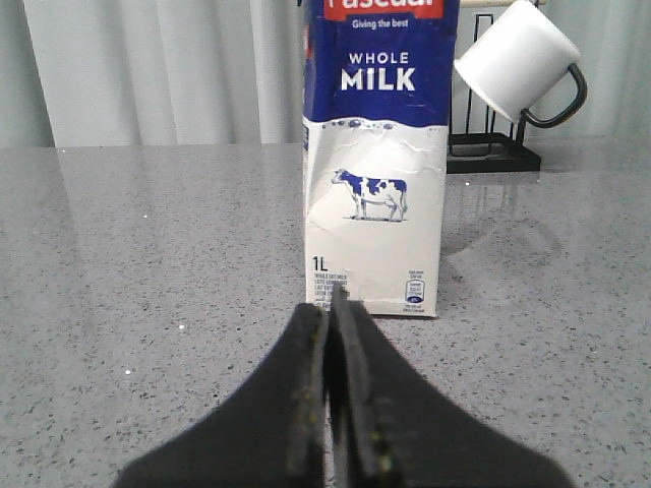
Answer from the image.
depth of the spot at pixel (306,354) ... 87 mm
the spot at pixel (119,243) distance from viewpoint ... 402 mm
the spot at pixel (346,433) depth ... 89 mm
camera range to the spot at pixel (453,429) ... 63 mm
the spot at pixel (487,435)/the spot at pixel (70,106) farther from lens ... The spot at pixel (70,106)
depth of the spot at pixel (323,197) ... 265 mm
